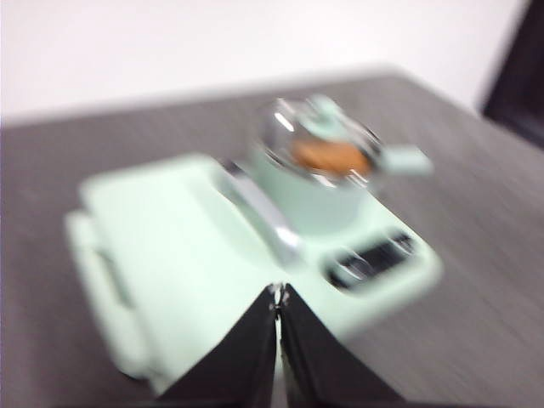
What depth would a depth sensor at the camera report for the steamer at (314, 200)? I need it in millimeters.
419
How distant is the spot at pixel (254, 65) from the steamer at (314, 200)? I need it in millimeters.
529
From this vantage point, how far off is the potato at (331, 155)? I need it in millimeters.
457
